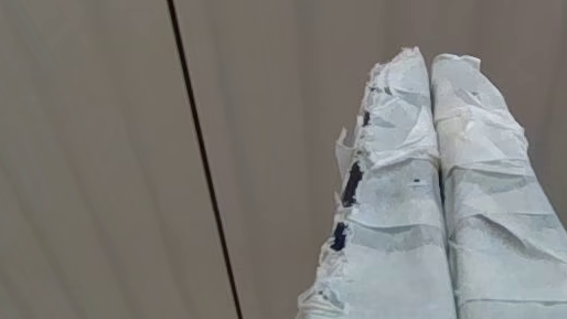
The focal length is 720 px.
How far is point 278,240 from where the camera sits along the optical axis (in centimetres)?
49.7

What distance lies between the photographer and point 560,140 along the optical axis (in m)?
0.401

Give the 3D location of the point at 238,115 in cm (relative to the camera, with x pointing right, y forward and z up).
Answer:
(-2.4, 41.3, 2.6)

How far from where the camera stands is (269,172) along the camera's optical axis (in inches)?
17.57

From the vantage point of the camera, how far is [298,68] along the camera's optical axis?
383 mm

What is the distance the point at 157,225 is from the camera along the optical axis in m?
0.497

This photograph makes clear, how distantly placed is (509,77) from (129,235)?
27.9 cm

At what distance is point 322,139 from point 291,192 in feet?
0.173

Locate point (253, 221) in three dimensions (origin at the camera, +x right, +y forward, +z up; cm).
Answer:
(-1.8, 48.3, -4.0)

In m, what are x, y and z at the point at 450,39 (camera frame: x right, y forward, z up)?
(0.085, 0.356, 0.061)

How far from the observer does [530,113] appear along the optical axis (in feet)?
1.272

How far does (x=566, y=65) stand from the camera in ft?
1.185

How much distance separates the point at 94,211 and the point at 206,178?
0.087 m

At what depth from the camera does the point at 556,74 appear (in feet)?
1.200

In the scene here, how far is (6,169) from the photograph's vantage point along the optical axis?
47.1cm
